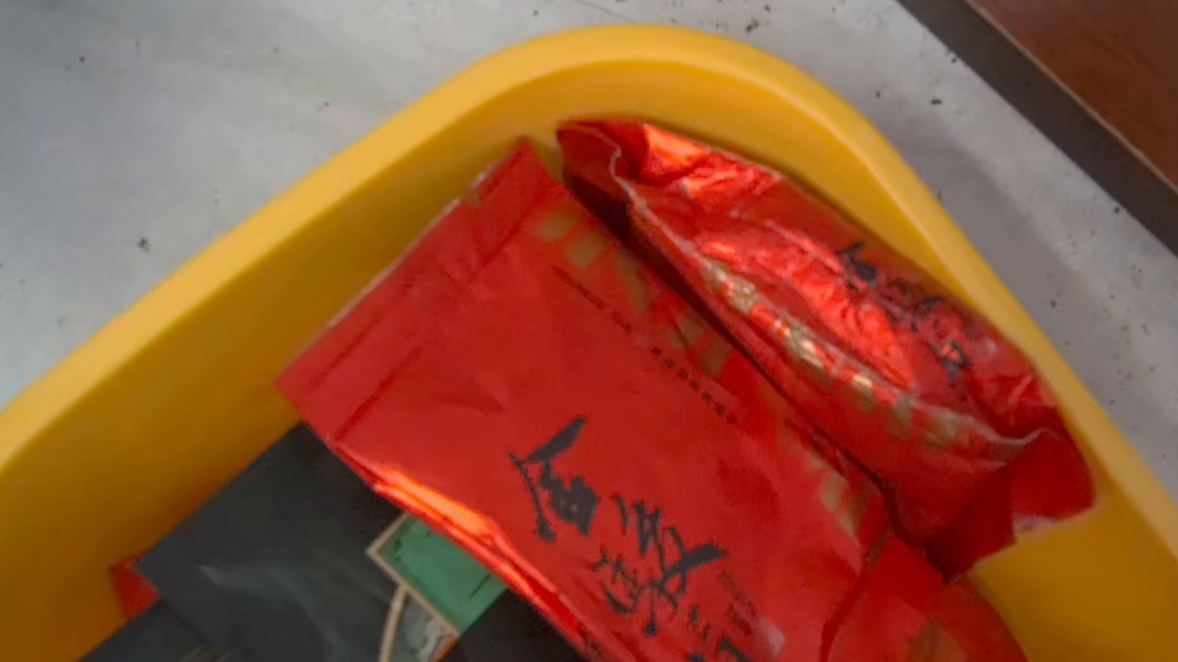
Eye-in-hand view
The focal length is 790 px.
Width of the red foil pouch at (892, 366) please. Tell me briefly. Side to side, the width of the red foil pouch at (892, 366) is about 1.0 in.
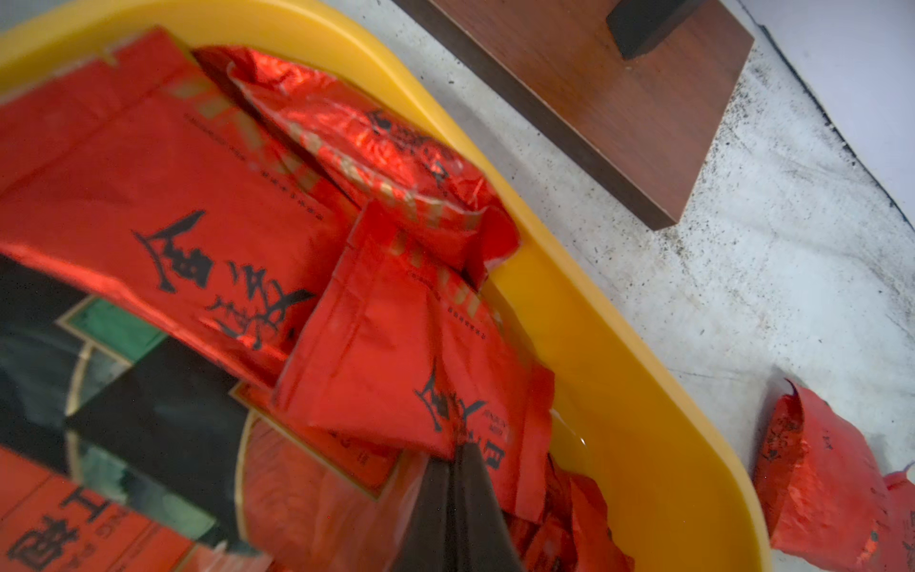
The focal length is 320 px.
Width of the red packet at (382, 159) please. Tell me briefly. Side to side, the width of the red packet at (382, 159) is about 0.9 in.
